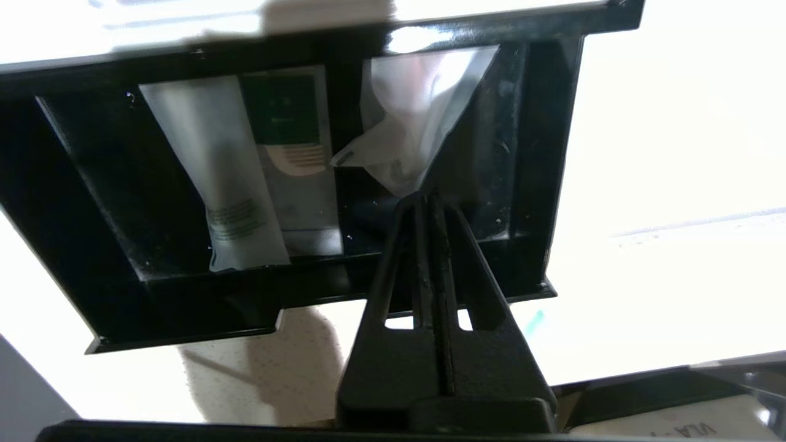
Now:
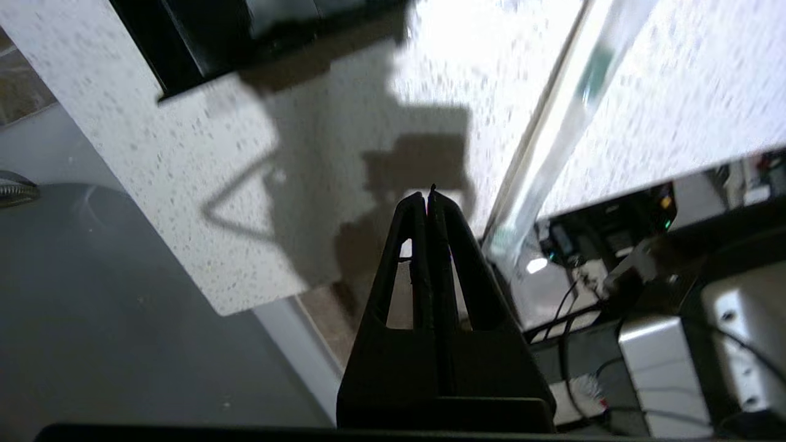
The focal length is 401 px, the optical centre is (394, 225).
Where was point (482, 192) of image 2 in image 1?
hidden
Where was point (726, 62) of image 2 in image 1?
[643, 299]
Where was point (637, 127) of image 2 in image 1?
[566, 333]
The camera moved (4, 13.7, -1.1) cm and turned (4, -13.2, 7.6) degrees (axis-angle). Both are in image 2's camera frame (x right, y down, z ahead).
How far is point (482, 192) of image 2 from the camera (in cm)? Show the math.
Match in image 1: hidden, so can't triangulate
Depth by eye ≈ 28.1 cm
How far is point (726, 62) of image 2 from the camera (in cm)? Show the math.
Match in image 1: (643, 299)
Lens distortion: small
Corrected for the turn = (643, 299) rotated by (-4, 13.2, -7.6) degrees = (813, 299)
Shift in y = 299 - 62 = 237 px
Pixels from centre = 299 - 225 = 74 px
Depth = (focal length * move down - pixels from centre * move ahead) / shift = (401 * 13.7 - 74 * (-1.1)) / 237 = (5493.7 - (-81.4)) / 237 = 5575.1 / 237 = 23.5 cm
